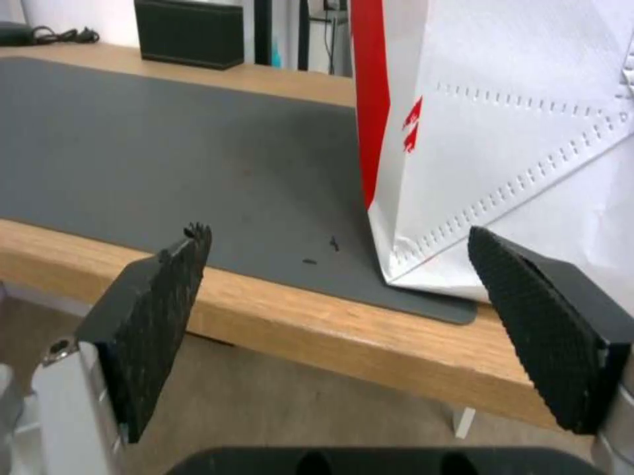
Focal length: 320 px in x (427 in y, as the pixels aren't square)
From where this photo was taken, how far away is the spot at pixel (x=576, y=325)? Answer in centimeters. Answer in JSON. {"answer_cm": 7.9}
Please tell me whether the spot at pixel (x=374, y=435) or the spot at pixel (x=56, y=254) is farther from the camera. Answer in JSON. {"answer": "spot at pixel (x=374, y=435)"}
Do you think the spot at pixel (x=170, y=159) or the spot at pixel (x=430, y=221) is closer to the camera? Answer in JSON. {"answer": "spot at pixel (x=430, y=221)"}
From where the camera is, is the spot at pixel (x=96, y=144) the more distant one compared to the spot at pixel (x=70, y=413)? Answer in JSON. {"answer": true}
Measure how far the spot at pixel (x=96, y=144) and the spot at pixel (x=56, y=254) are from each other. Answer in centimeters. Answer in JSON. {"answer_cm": 16.9}
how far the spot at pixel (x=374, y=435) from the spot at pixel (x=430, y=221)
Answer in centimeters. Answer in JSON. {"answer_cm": 99.0}
